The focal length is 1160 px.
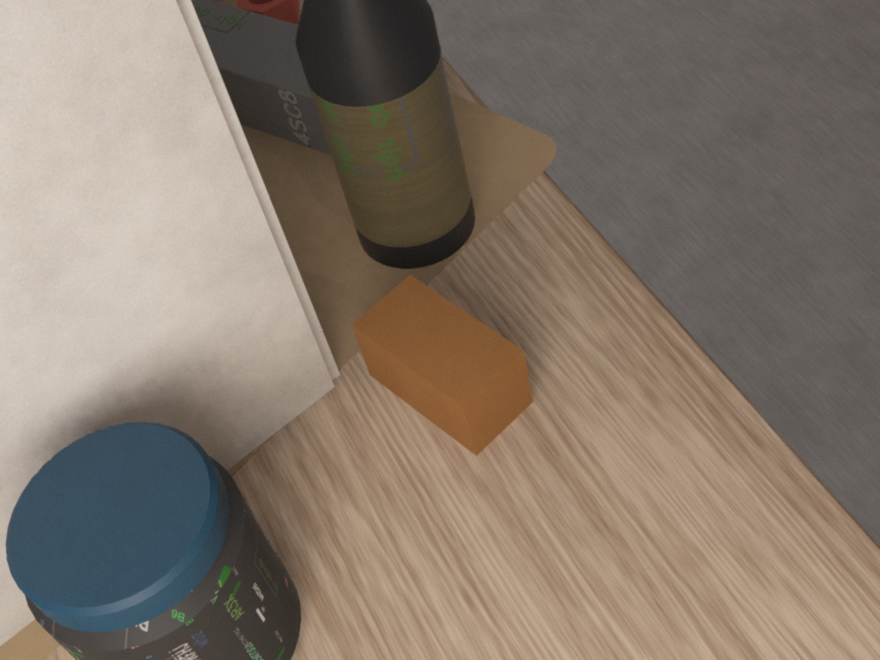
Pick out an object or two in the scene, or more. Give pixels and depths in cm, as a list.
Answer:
- block (444, 363): 45.5 cm

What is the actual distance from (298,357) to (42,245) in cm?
13.5

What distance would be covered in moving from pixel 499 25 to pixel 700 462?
1277mm

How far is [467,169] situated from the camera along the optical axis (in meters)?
0.570

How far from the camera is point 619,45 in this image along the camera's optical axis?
1.560 meters

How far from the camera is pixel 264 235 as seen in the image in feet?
1.389

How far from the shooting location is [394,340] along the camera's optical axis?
0.466 m

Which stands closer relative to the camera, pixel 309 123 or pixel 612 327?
pixel 612 327

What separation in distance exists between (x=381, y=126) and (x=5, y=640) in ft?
0.818

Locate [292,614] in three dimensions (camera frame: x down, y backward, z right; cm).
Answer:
(10.2, -41.9, -5.3)

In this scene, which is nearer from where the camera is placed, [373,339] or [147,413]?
[147,413]

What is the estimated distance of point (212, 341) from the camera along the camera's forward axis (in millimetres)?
436

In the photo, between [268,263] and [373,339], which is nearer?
[268,263]

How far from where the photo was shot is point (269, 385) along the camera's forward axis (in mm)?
471

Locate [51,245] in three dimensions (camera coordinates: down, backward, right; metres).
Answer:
(-0.027, -0.365, -0.122)

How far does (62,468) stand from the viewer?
0.377 m

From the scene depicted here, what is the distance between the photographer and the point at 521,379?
1.516 ft

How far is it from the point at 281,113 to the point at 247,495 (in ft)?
0.695
